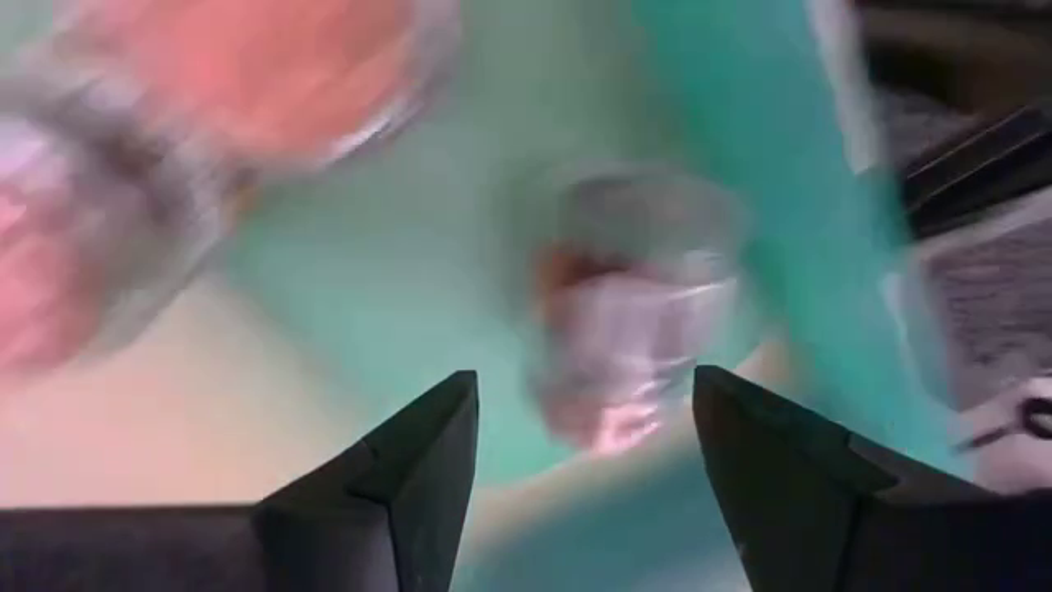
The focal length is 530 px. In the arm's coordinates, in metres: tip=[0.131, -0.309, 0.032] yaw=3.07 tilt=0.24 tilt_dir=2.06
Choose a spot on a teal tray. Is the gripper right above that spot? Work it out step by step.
Teal tray: pixel (479, 296)
Where the gripper would land: (553, 303)
Offset right in the picture: about -0.019 m
Offset up in the picture: about 0.001 m
Picture right, in the arm's axes = (cos(yaw), sin(yaw)) = (cos(3.07), sin(3.07)) = (-0.997, 0.072)
Picture up, in the arm's axes = (-sin(yaw), cos(yaw)) = (-0.072, -0.997)
Move = offset right * picture right + offset up * picture up = -0.019 * (-0.997, 0.072) + 0.001 * (-0.072, -0.997) = (0.019, -0.002) m
Target = tip + move = (0.131, -0.309) + (0.019, -0.002) = (0.150, -0.311) m
Distance to move = sqrt(0.019^2 + (-0.002)^2) = 0.019 m
Lined up (within 0.02 m)? 0.019 < 0.02, so yes
